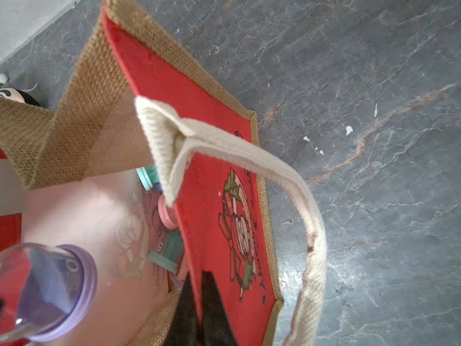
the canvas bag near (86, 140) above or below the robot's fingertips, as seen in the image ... above
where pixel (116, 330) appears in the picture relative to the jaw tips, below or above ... below
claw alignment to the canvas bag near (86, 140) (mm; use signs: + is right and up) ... -70, +45
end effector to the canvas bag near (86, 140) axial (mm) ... 50
